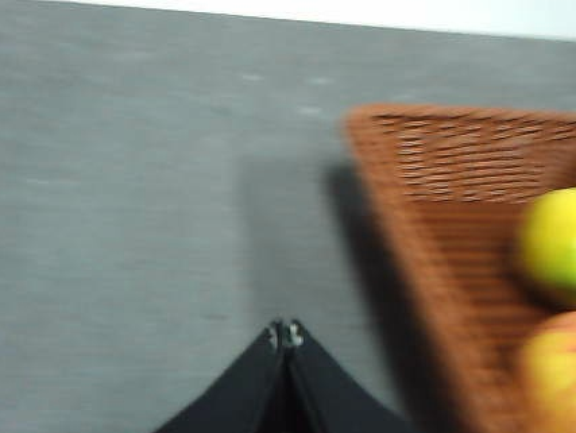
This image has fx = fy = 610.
Find the depth of point (116, 68). Around 555mm.
What's the camera depth reading for point (68, 47)? I'd say 584mm.
Checking: how far is point (285, 80) from my camera right now? 580mm from the camera.
How far does the camera sit from point (319, 212)? Roughly 393mm from the viewpoint.
At what distance from the camera does point (31, 248) appear? Close to 330mm.
